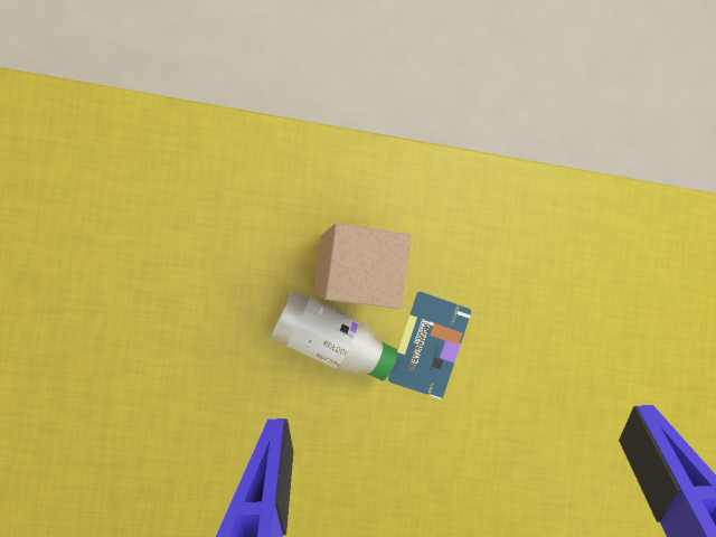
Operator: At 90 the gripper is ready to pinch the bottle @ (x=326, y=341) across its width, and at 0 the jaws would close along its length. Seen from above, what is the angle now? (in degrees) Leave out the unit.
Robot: 28
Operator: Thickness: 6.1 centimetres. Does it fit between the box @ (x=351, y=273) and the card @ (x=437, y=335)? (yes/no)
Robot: No.
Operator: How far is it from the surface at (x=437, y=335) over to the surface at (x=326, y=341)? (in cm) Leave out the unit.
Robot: 11.4
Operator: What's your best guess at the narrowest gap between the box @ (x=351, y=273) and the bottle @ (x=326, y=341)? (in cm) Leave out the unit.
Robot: 0.5
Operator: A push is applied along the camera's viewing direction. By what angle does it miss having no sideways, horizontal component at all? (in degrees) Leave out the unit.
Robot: 8
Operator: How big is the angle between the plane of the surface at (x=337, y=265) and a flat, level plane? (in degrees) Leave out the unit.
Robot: 2
